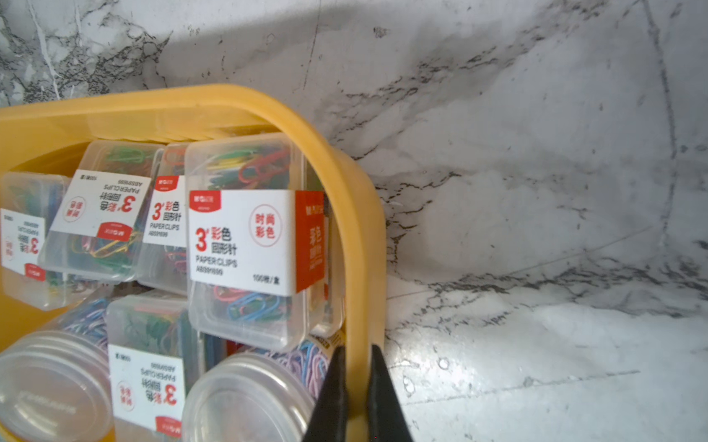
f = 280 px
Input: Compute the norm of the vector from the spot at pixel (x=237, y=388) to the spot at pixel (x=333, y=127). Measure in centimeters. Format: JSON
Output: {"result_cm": 11.8}
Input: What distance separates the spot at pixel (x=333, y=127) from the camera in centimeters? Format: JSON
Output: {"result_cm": 14.9}
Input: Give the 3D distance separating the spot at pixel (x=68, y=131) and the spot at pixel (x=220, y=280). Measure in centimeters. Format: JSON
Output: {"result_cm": 12.1}
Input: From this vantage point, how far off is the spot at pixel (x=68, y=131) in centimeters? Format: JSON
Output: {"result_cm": 14.3}
